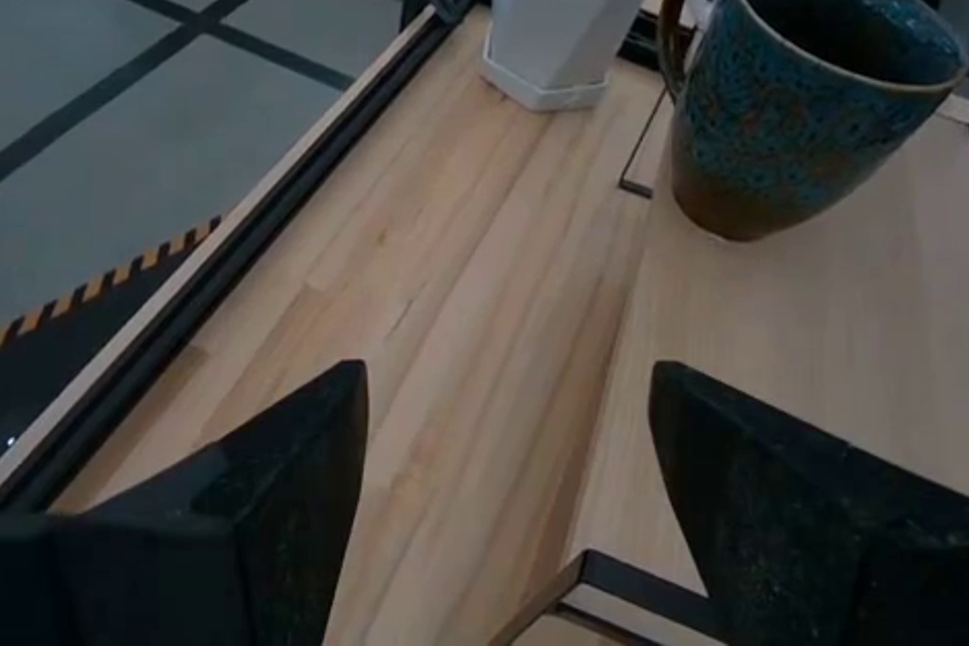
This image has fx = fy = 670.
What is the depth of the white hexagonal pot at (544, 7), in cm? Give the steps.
Physical span ~ 12.1 cm
Edge pixels: (492, 3), (634, 14)
Apparent span = sqrt((634 - 492)**2 + (14 - 3)**2) = 142 px
Depth = focal length * physical span / apparent span = 670 * 12.1 / 142 = 57.1 cm
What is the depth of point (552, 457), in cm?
41.6
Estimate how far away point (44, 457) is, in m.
0.350
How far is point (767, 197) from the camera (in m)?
0.302
